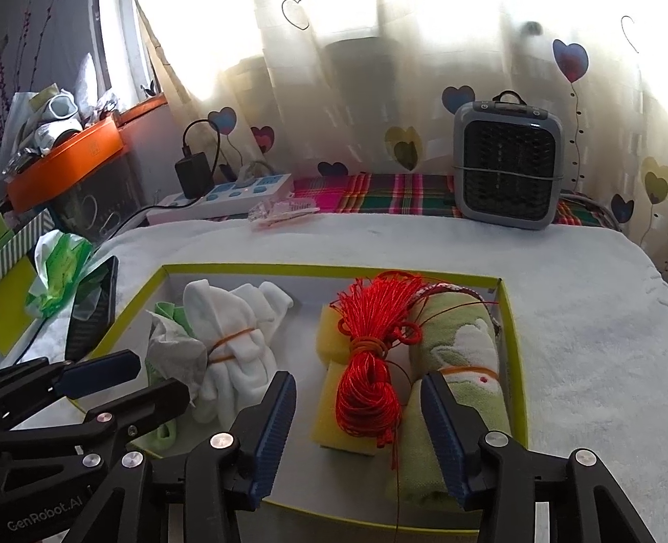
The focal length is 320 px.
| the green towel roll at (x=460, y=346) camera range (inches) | 5 |
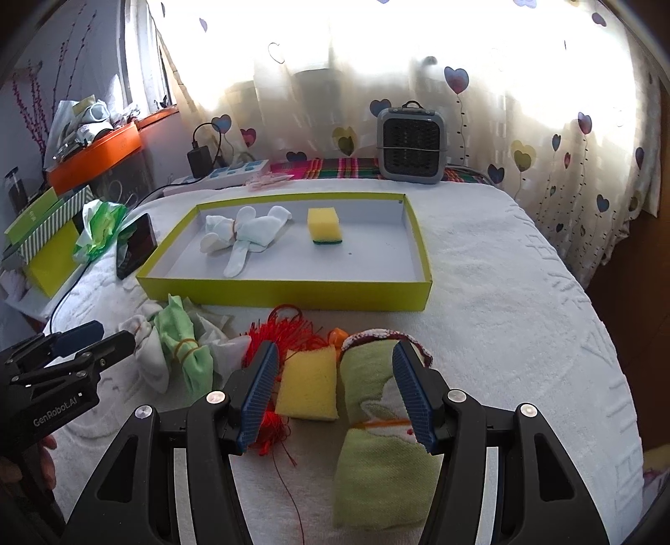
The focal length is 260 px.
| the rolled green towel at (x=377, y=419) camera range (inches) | 4 |
